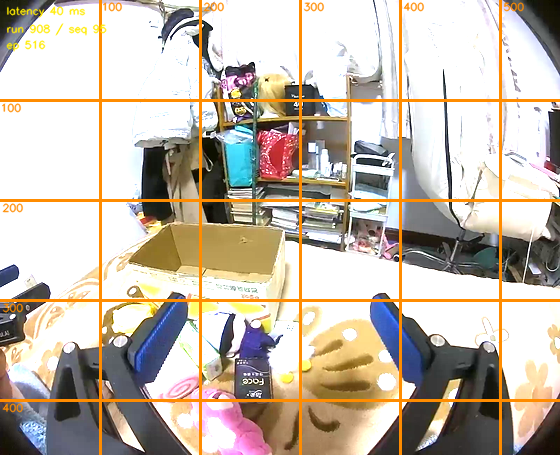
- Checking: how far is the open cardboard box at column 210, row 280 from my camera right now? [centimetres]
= 27.0
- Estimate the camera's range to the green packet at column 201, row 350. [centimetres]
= 23.4
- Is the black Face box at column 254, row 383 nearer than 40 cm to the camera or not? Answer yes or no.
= Yes
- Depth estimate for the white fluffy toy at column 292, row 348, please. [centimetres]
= 24.5
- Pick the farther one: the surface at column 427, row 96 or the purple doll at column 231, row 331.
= surface at column 427, row 96
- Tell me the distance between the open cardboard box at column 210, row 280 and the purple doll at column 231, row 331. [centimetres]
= 7.6
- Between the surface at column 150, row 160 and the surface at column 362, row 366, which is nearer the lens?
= surface at column 362, row 366
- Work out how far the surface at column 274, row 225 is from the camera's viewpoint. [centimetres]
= 125.6
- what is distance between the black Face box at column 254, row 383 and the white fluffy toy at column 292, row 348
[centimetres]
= 6.9
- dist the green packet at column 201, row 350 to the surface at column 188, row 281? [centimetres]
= 9.8
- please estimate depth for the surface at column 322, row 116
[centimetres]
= 90.3
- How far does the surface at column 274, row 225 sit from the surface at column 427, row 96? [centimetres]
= 103.1
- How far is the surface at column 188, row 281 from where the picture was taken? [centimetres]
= 27.9
